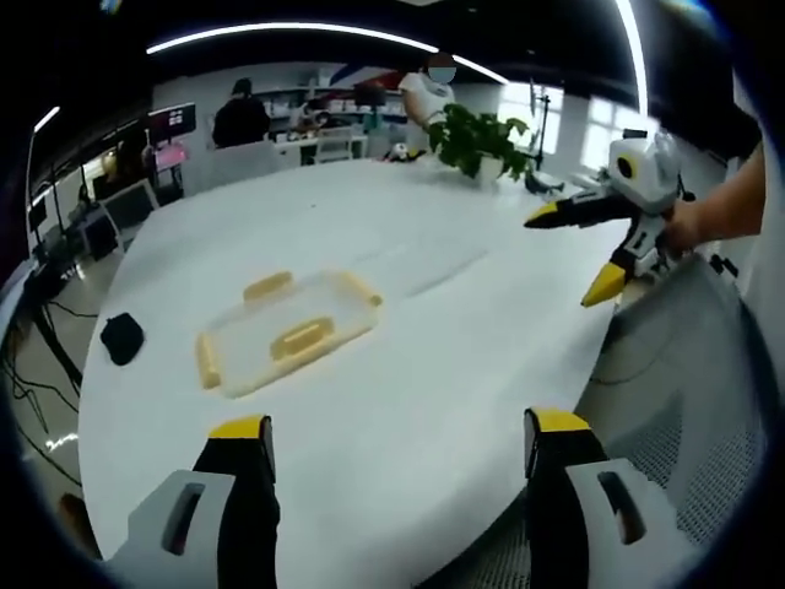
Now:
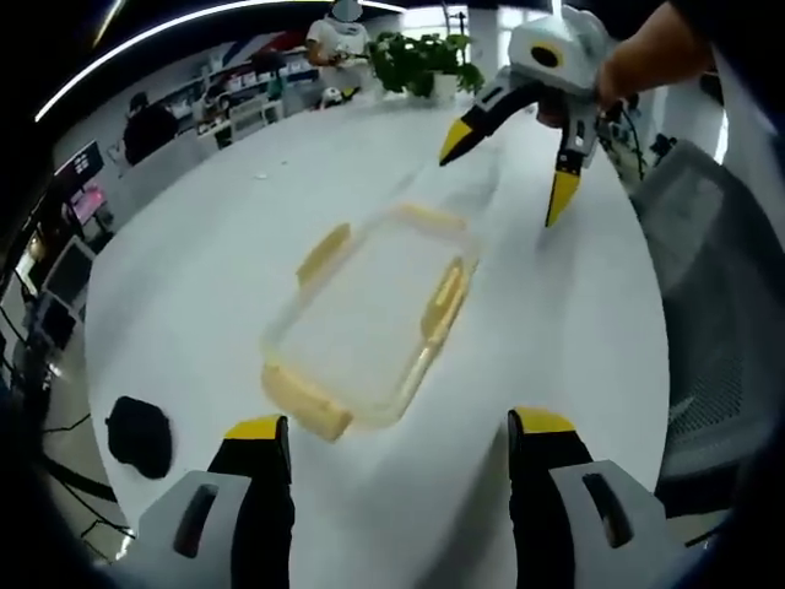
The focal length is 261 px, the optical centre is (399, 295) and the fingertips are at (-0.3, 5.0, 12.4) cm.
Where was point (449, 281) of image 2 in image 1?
[303, 331]
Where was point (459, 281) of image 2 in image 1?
[321, 335]
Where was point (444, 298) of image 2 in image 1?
[293, 340]
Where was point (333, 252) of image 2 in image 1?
[272, 289]
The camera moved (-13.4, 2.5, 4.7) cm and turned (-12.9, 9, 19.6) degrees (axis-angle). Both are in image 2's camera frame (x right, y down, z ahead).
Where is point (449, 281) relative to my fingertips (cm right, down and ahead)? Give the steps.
Same point in image 1: (303, 331)
Lens distortion: small
Without the rotation = (303, 331) rotated by (12.9, -9, -19.6) degrees = (265, 312)
Disparity in x = 265 - 449 = -184 px
Pixels from centre = 265 - 399 = -134 px
Depth = (focal length * move right - pixels from centre * move ahead) / disparity = (261 * (-13.4) - (-134) * 4.7) / (-184) = (-3497.4 - (-629.8)) / (-184) = -2867.6 / (-184) = 15.6 cm
Right of the camera = (x - centre x) * depth / focal length = (449 - 399) * 15.6 / 261 = 3.0 cm
Down from the camera = (y - centre y) * depth / focal length = (281 - 295) * 15.6 / 261 = -0.8 cm
From the fingertips = (right, down, depth) - fingertips = (3.0, -0.8, 15.6) - (-0.3, 5.0, 12.4) = (3.3, -5.8, 3.2) cm
Between the fingers? no
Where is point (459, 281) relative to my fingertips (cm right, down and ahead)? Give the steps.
Same point in image 1: (321, 335)
Lens distortion: small
Without the rotation = (321, 335) rotated by (12.9, -9, -19.6) degrees = (286, 309)
Disparity in x = 286 - 459 = -173 px
Pixels from centre = 286 - 399 = -113 px
Depth = (focal length * move right - pixels from centre * move ahead) / disparity = (261 * (-13.4) - (-113) * 4.7) / (-173) = (-3497.4 - (-531.1)) / (-173) = -2966.3 / (-173) = 17.1 cm
Right of the camera = (x - centre x) * depth / focal length = (459 - 399) * 17.1 / 261 = 3.9 cm
Down from the camera = (y - centre y) * depth / focal length = (281 - 295) * 17.1 / 261 = -0.9 cm
From the fingertips = (right, down, depth) - fingertips = (3.9, -0.9, 17.1) - (-0.3, 5.0, 12.4) = (4.2, -5.9, 4.7) cm
Between the fingers? no
